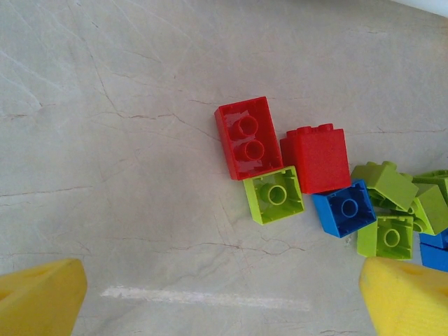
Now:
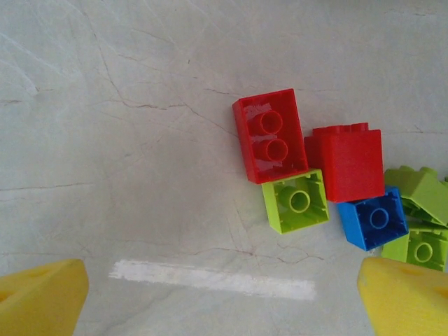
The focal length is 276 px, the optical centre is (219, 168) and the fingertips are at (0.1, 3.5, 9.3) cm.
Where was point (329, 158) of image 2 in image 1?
[300, 155]
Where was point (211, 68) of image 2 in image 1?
[194, 82]
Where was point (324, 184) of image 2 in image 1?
[298, 179]
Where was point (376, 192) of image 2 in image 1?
[344, 183]
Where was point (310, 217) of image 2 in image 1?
[288, 209]
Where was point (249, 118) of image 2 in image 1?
[229, 123]
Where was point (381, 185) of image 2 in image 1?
[348, 177]
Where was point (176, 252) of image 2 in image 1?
[169, 247]
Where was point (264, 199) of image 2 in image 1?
[247, 195]
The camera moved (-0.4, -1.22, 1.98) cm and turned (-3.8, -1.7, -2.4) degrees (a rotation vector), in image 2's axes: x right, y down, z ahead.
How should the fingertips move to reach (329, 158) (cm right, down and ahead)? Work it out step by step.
Same point in image 1: (300, 155)
Lens distortion: small
Corrected for the turn = (300, 155) rotated by (3.8, 1.7, 2.4) degrees = (310, 140)
Parallax in x = 310 − 329 = -19 px
Pixels from centre = 310 − 219 = 91 px
Depth = (focal length × move right − pixels from centre × move ahead) / parallax = (276 × (-0.4) − 91 × 1.98) / (-19) = (-110.4 − 180.18) / (-19) = -290.58 / (-19) = 15.3 cm
Right of the camera = (x − centre x) × depth / focal length = (329 − 219) × 15.3 / 276 = 6.1 cm
Down from the camera = (y − centre y) × depth / focal length = (158 − 168) × 15.3 / 276 = -0.6 cm
From the fingertips = (right, down, depth) − fingertips = (6.1, -0.6, 15.3) − (0.1, 3.5, 9.3) = (6.0, -4.1, 6.0) cm
Would the fingertips close on that exact spot? no
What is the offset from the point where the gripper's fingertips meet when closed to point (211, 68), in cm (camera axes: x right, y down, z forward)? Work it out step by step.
Same point in image 1: (194, 82)
Lens distortion: small
Corrected for the turn = (194, 82) rotated by (3.8, 1.7, 2.4) degrees = (206, 61)
Parallax in y = 61 − 68 = -7 px, too small to triangulate
Estimated depth ≈ 16.6 cm
Right of the camera = (x − centre x) × depth / focal length = (211 − 219) × 16.6 / 276 = -0.5 cm
Down from the camera = (y − centre y) × depth / focal length = (68 − 168) × 16.6 / 276 = -6.0 cm
From the fingertips = (right, down, depth) − fingertips = (-0.5, -6.0, 16.6) − (0.1, 3.5, 9.3) = (-0.6, -9.5, 7.3) cm
Would the fingertips close on that exact spot? no
